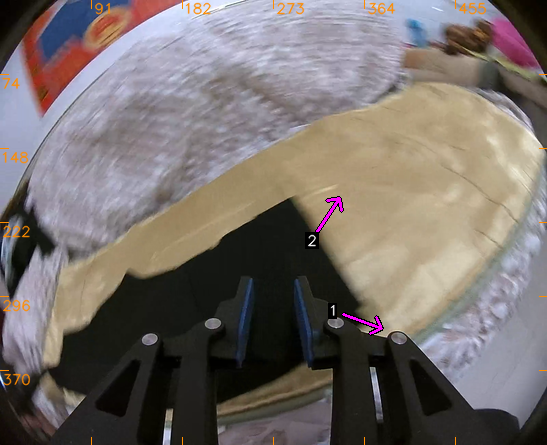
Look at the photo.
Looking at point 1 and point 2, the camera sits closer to point 1.
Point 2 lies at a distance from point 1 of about 17 cm.
